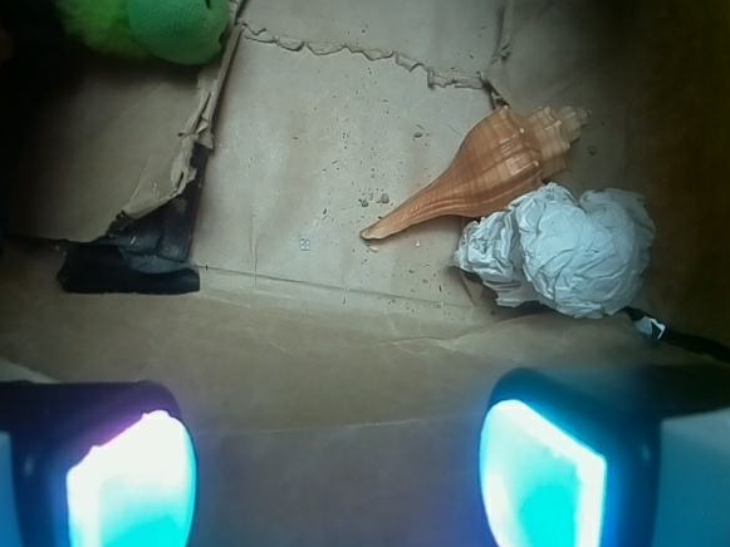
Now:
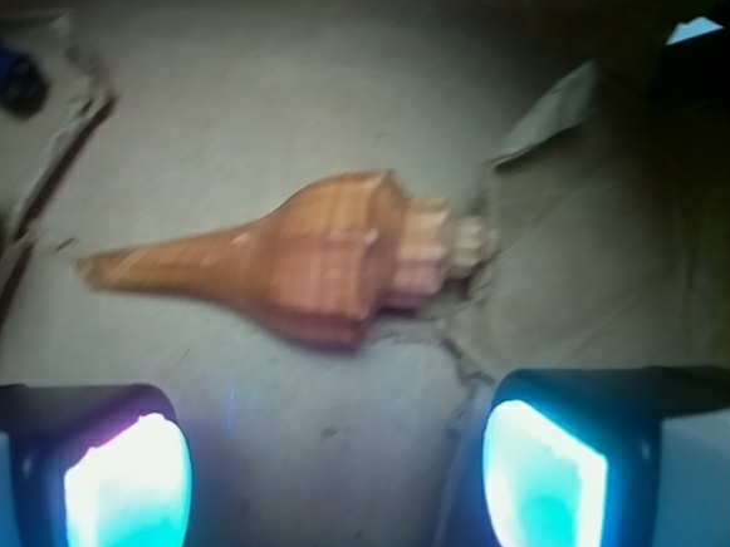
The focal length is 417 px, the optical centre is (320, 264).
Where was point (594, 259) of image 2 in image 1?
[572, 38]
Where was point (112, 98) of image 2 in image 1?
out of view
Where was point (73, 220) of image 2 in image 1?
[266, 13]
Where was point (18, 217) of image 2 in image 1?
[232, 11]
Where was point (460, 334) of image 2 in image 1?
[492, 77]
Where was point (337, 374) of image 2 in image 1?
[424, 97]
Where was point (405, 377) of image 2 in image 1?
[461, 100]
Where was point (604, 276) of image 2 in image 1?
[577, 49]
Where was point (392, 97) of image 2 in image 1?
out of view
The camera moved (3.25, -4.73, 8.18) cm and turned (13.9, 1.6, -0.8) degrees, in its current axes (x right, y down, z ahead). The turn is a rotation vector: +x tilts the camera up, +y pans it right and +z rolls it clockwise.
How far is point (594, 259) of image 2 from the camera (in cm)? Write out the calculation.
Same point in image 1: (572, 38)
Lens distortion: too large to triangulate
Depth by eye: about 9.5 cm
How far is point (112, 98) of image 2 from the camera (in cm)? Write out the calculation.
Same point in image 1: out of view, so can't triangulate
Depth by eye: about 10.4 cm
